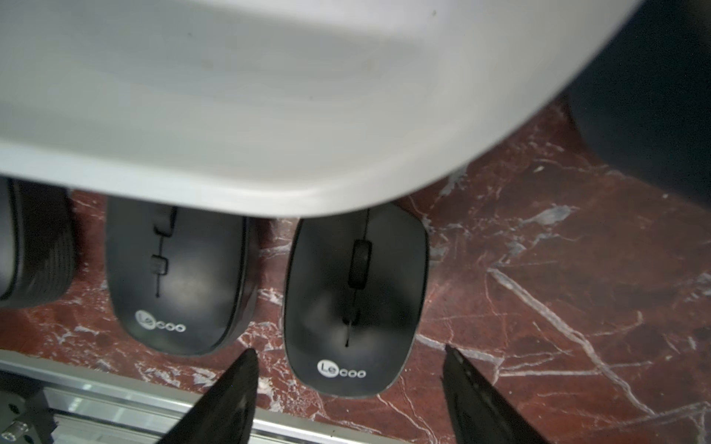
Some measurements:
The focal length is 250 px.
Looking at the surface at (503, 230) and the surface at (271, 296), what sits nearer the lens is the surface at (503, 230).
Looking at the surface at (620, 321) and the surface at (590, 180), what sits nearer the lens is the surface at (590, 180).
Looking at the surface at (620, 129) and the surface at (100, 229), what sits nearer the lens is the surface at (620, 129).
